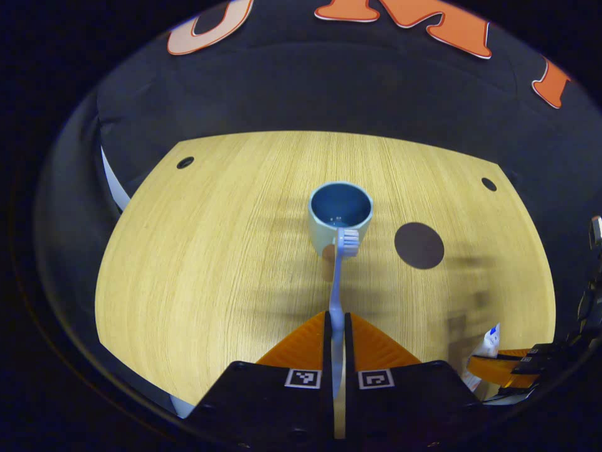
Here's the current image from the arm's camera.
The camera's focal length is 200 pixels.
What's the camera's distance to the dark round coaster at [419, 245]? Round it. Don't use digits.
Thirty-two centimetres
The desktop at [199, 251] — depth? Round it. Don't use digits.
Thirty-five centimetres
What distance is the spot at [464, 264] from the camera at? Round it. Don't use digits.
Twenty-eight centimetres
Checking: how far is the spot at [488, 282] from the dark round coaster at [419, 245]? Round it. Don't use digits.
Nineteen centimetres
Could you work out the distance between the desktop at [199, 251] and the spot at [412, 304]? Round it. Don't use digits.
Thirty-nine centimetres
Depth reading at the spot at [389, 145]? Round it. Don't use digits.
Fifty centimetres
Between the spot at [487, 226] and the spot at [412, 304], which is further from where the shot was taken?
The spot at [487, 226]
